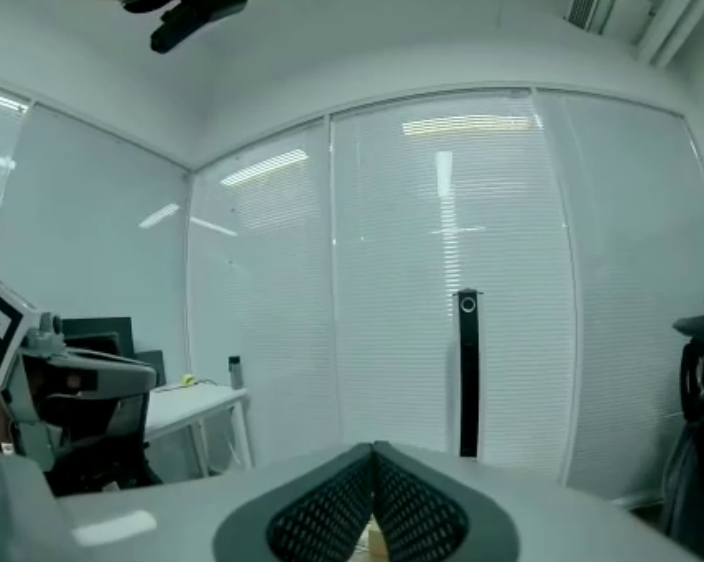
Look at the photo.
If you measured straight from pixel (561, 271) to pixel (318, 114) with a ruler, what would you get?
A) 162 centimeters B) 84 centimeters
-> A) 162 centimeters
Tell me how far into the scene pixel (288, 156) sits, measured from the camera.
A) 151 centimeters B) 320 centimeters
-> A) 151 centimeters
Of the two, pixel (561, 271) and pixel (387, 119), which is closest to the camera?
A) pixel (561, 271) B) pixel (387, 119)
-> A) pixel (561, 271)
